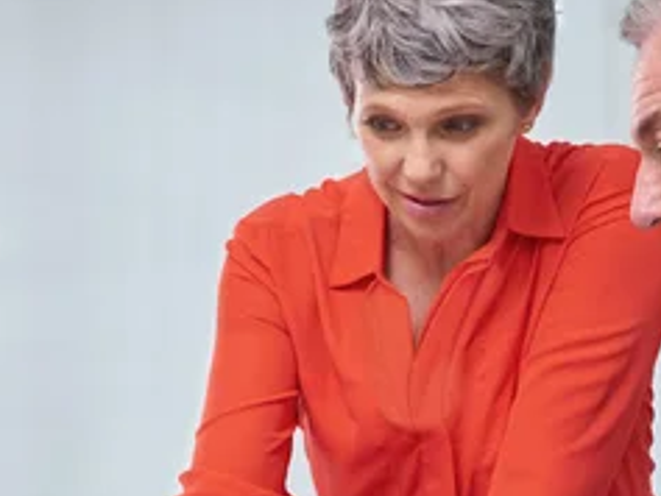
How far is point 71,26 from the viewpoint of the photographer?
5.34m

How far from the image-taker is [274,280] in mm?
2389

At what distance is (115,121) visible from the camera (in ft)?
17.2

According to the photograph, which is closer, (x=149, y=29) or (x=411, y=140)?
(x=411, y=140)

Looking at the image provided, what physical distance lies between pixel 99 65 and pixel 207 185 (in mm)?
405

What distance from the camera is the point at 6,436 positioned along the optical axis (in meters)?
5.22

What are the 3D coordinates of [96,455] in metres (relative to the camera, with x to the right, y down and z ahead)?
(-0.50, 0.44, 5.12)

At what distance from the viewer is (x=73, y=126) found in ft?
17.4

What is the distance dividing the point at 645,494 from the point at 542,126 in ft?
7.41

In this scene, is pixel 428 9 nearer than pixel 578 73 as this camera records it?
Yes

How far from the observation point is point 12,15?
5402mm

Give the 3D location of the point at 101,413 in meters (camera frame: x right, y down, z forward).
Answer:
(-0.49, 0.36, 5.14)

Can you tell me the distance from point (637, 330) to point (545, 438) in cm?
17

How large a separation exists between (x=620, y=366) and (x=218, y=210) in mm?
2908

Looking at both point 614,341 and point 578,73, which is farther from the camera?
point 578,73

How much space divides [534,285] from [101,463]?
9.51 feet

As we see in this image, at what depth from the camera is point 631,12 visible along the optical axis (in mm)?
1938

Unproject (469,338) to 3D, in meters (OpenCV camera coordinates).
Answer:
(0.14, 0.09, 2.32)

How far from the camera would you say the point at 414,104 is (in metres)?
2.24

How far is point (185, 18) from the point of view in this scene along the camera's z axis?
5.19 metres

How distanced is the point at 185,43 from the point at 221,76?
125mm
